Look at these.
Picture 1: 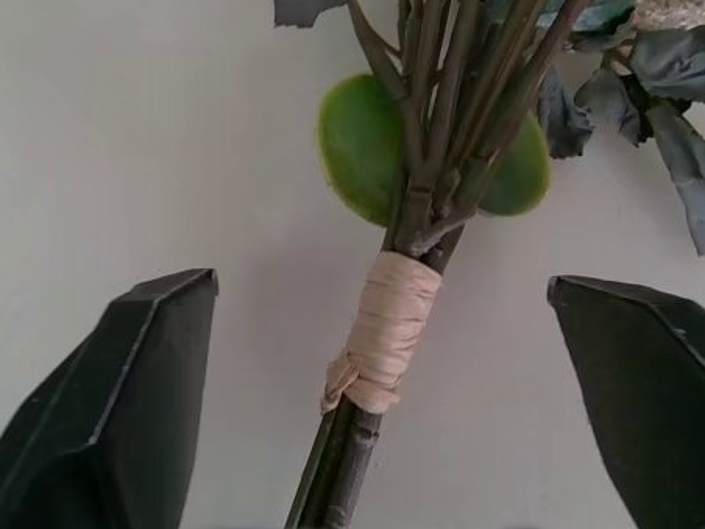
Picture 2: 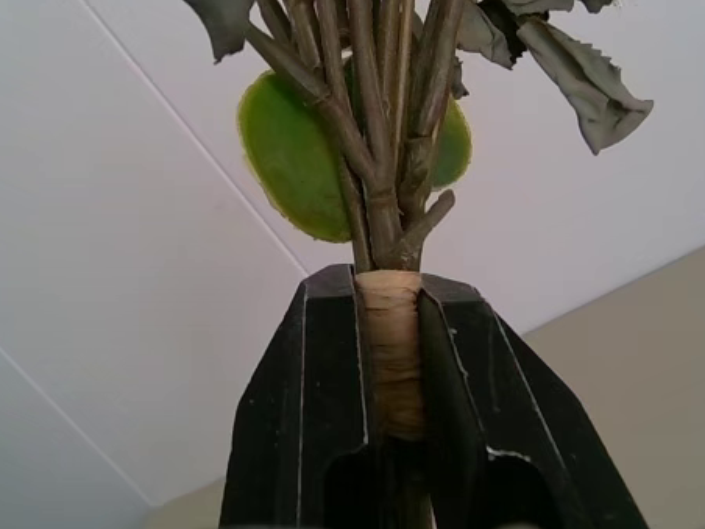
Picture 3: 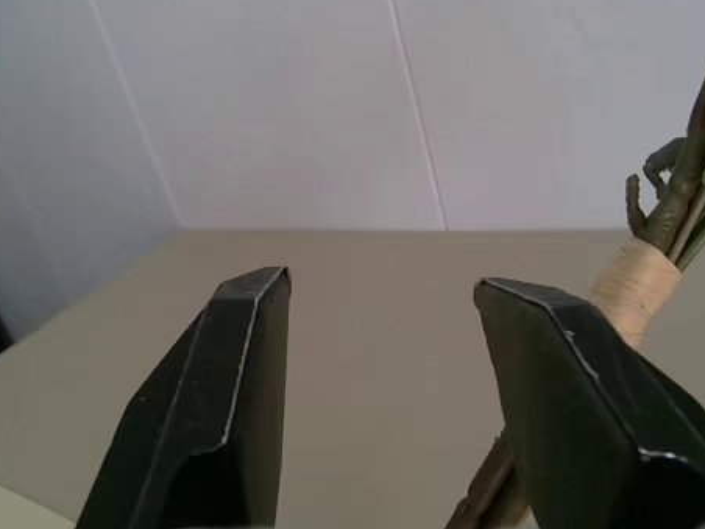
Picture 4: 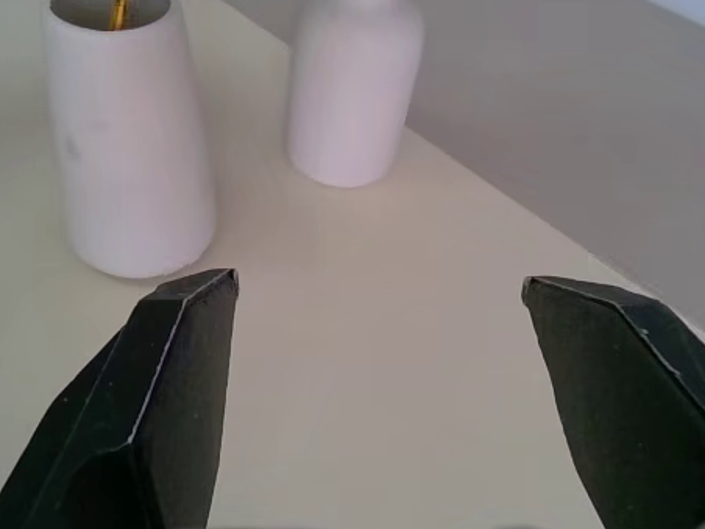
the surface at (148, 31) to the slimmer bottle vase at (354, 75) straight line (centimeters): 13.2
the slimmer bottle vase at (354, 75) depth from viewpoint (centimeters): 34.1
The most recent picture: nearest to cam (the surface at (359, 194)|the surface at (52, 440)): surface at (52, 440)
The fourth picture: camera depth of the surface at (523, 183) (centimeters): 43.6
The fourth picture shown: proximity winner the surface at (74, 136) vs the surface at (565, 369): surface at (565, 369)
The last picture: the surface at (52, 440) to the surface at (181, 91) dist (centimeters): 23.1
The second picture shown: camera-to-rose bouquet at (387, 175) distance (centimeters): 10.0
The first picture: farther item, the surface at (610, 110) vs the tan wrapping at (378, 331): surface at (610, 110)
